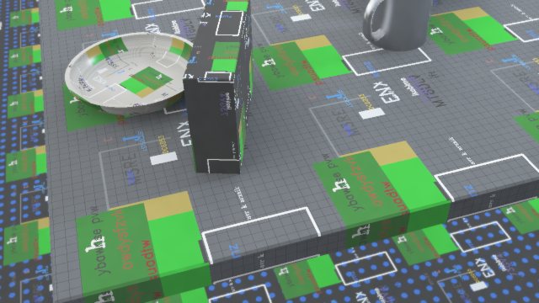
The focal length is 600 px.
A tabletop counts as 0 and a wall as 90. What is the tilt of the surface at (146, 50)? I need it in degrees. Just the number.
46
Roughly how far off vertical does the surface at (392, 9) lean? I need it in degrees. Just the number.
0
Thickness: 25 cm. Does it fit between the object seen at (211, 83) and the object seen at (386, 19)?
no
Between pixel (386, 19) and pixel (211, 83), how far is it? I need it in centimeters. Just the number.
28
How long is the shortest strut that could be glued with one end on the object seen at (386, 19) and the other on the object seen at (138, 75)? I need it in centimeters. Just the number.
18
